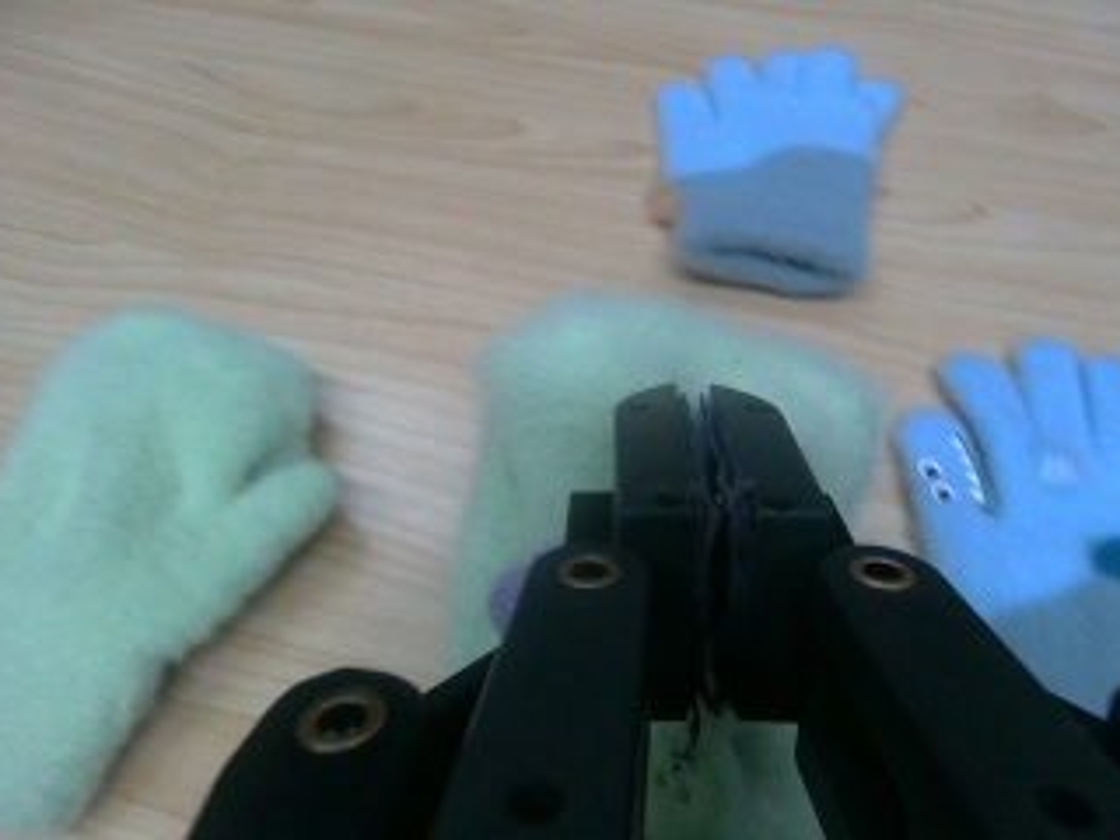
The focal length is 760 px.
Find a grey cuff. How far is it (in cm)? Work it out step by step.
Position in the image: (768, 229)
Endpoints: (682, 212), (863, 226)
Apparent size = sqrt((863 - 682)^2 + (226 - 212)^2) = 182 px
True size ≈ 5.5 cm
Depth = focal length * true size / apparent size = 760 * 5.5 / 182 = 23.0 cm
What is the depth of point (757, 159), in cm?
25.6
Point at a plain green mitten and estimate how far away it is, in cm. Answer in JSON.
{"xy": [159, 488], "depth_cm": 17.0}
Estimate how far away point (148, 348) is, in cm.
18.4
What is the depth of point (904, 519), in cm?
19.3
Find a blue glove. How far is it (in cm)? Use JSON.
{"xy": [1065, 481], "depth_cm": 18.9}
